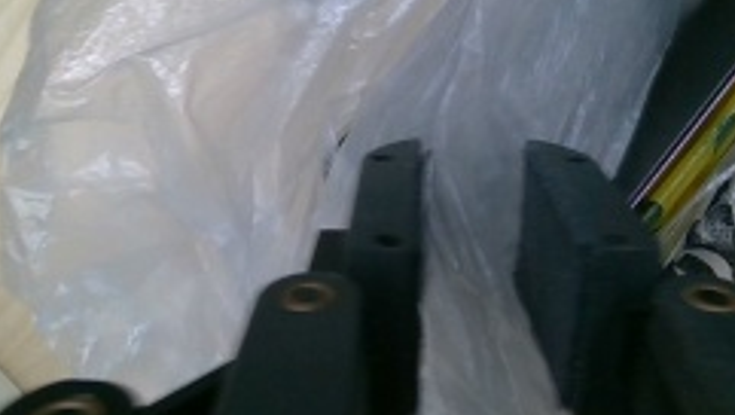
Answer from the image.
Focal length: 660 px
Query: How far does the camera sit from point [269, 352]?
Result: 67 mm
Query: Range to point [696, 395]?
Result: 59 mm
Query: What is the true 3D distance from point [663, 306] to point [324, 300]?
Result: 38 mm
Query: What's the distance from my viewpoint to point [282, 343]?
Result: 69 mm
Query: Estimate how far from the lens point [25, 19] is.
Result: 235 mm
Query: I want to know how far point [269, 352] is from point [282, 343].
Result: 2 mm
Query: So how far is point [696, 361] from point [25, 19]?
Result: 241 mm
